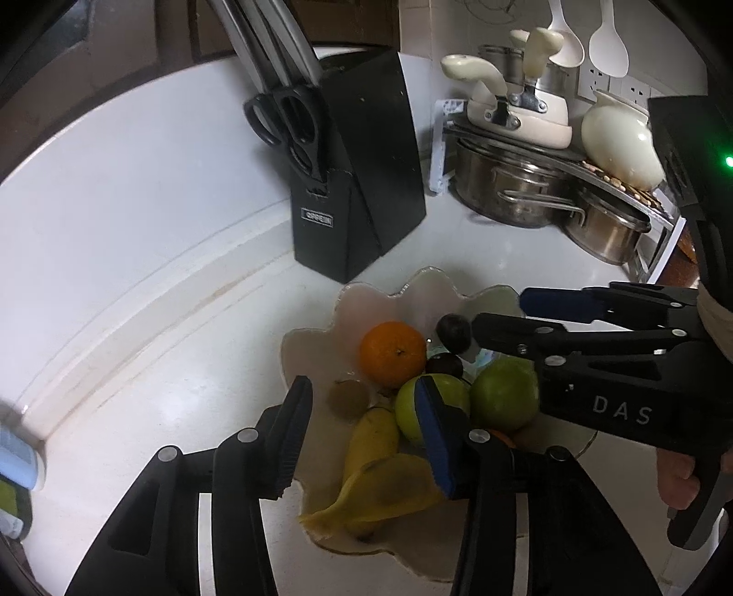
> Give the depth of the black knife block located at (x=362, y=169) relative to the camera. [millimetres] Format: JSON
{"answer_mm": 218}
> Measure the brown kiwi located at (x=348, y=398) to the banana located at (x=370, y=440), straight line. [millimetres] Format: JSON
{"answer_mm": 36}
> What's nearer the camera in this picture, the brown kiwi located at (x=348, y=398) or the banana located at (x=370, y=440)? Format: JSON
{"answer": "banana"}
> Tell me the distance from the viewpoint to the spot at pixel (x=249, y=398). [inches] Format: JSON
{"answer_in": 8.2}
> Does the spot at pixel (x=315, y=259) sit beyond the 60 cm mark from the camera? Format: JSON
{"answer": false}
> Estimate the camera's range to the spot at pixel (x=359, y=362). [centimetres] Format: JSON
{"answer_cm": 19.1}
